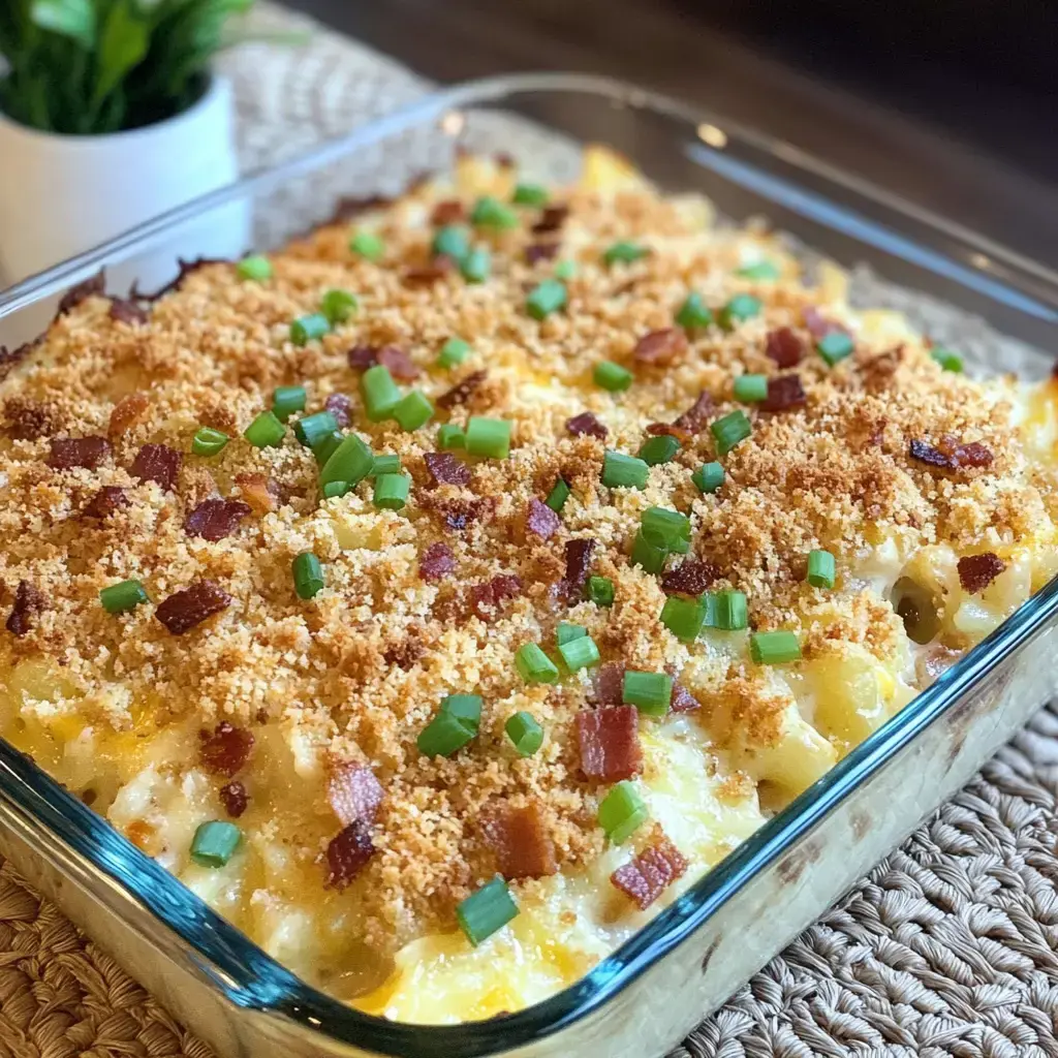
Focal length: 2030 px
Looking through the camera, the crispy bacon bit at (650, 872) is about 441 mm away.
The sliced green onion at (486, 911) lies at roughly 430 mm from the camera.
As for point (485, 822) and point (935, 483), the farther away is point (935, 483).
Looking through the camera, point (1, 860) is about 498 mm away.
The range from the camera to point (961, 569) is 505 mm.
